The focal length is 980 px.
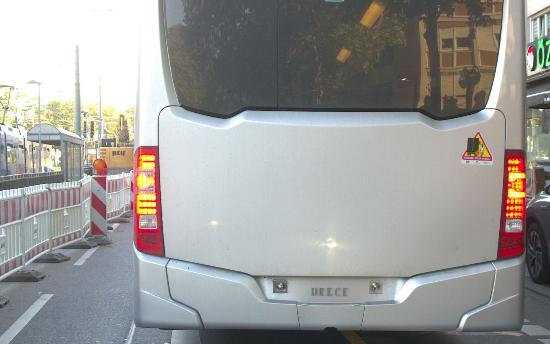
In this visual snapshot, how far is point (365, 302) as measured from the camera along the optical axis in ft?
19.7

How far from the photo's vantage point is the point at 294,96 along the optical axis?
607cm

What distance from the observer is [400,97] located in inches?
239

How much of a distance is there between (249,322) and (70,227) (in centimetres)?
946

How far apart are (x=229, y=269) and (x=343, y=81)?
1340mm

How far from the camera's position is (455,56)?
240 inches

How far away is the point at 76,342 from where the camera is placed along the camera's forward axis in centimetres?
788

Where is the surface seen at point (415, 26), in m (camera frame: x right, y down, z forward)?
(0.87, -0.87, 6.03)

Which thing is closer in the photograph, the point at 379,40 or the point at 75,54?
the point at 379,40

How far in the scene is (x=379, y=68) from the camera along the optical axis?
6.04m

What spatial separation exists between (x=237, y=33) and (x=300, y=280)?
1566 mm

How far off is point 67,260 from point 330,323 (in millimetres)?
8750

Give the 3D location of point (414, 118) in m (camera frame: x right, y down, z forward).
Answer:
(0.88, -0.31, 6.12)

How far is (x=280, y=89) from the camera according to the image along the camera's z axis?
19.8 feet

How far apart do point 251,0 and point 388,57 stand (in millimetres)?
917

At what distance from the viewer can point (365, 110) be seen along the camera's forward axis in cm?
606

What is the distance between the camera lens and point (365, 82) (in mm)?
6034

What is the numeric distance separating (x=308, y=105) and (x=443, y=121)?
2.76 feet

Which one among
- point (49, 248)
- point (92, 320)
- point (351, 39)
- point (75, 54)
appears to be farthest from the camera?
point (75, 54)

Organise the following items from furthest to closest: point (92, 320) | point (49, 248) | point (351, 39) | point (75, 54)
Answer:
point (75, 54), point (49, 248), point (92, 320), point (351, 39)

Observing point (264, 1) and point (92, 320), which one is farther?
point (92, 320)

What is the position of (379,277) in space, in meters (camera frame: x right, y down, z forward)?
(0.66, 0.67, 6.09)
